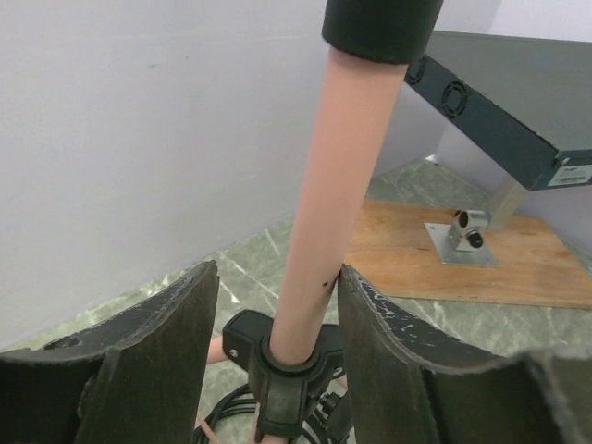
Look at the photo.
<question>dist the surface at <549, 203> to the surface at <583, 193>?</question>
<answer>approx 62 mm</answer>
<question>Which is farther from the spot the photo was taken from, the surface at <33, 135> or the surface at <396, 55>?</question>
<answer>The surface at <33, 135> is further away.</answer>
<question>The surface at <89, 190> from the surface at <29, 297>, distance?</question>
<answer>I'd say 140 mm.</answer>
<question>how far is it the surface at <396, 55> to the surface at <33, 135></question>
<answer>Looks like 368 mm.</answer>
<question>From the camera, how far is the surface at <70, 249>?</question>
<answer>It's 436 mm away.</answer>
